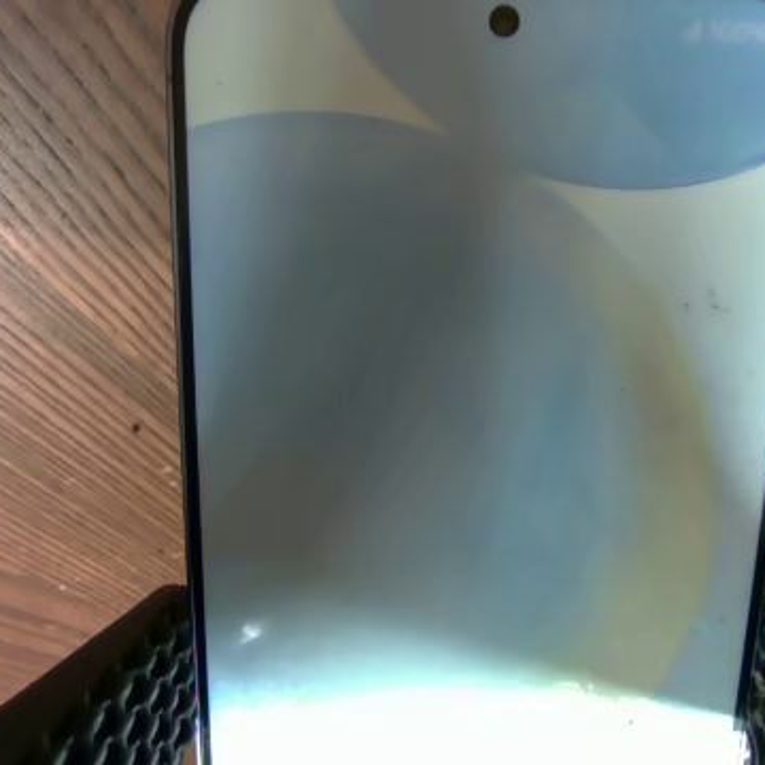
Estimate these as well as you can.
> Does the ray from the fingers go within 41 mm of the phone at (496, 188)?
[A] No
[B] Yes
A
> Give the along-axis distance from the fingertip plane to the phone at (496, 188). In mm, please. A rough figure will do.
5 mm.
